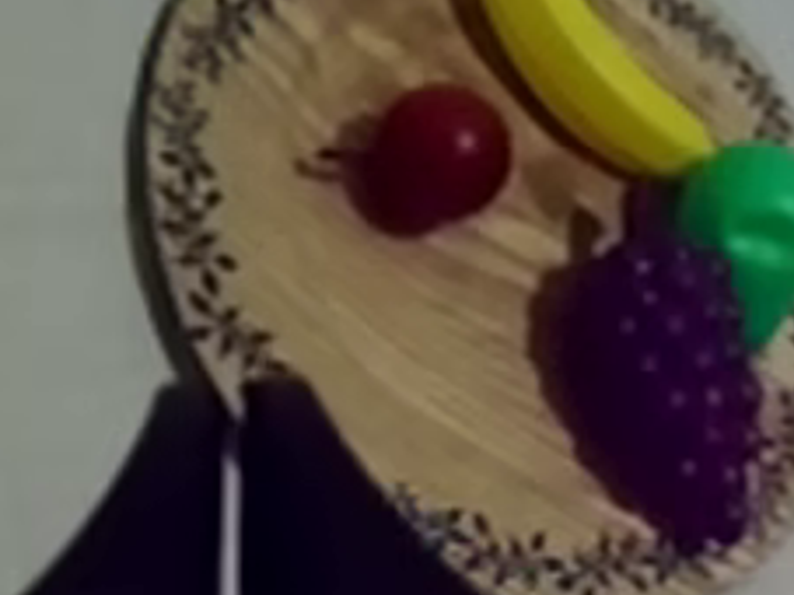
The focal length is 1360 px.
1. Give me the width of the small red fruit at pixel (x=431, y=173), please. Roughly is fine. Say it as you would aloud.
fifty-nine millimetres
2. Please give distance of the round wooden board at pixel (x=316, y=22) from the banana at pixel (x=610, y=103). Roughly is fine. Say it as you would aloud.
one hundred twenty-one millimetres
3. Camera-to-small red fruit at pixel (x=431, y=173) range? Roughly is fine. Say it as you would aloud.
four hundred seventy millimetres
